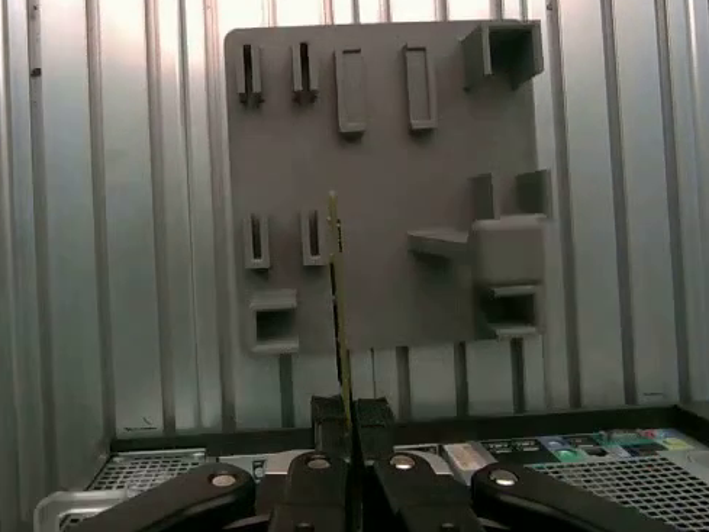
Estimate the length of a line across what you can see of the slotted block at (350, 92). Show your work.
Real size ≈ 5.7 cm
Opposite edges: (349, 49), (352, 135)
Size in pixels = √((352 − 349)² + (135 − 49)²) = 86 px
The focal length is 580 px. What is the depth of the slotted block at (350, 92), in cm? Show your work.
Depth = focal length × real size / size in pixels = 580 × 5.7 / 86 = 38.4 cm
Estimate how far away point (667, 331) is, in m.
0.397
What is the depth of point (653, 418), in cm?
37.6
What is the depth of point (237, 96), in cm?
38.3
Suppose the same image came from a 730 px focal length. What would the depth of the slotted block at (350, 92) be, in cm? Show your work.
Depth = focal length × real size / size in pixels = 730 × 5.7 / 86 = 48.4 cm
